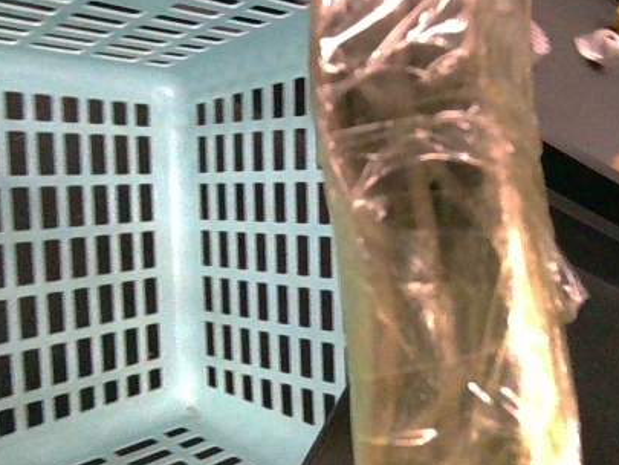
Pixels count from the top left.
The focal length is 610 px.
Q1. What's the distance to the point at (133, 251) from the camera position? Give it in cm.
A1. 35.9 centimetres.

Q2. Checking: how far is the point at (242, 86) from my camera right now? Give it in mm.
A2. 313 millimetres.

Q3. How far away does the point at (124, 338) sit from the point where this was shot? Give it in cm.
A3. 35.6 centimetres.

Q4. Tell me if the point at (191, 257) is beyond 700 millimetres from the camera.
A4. No.

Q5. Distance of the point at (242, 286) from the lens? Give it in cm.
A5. 34.2 centimetres.

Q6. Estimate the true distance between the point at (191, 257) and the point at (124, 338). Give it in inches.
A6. 2.3 inches.

